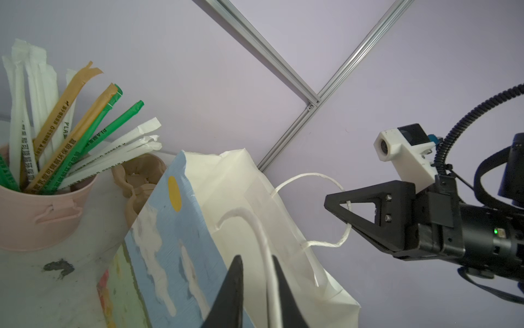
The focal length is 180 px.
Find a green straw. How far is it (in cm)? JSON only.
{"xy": [117, 123], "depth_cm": 26.6}
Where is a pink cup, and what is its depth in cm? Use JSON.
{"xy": [39, 220], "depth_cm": 22.5}
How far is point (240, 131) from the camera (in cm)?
67.5
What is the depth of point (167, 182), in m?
0.174
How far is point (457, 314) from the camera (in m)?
0.440
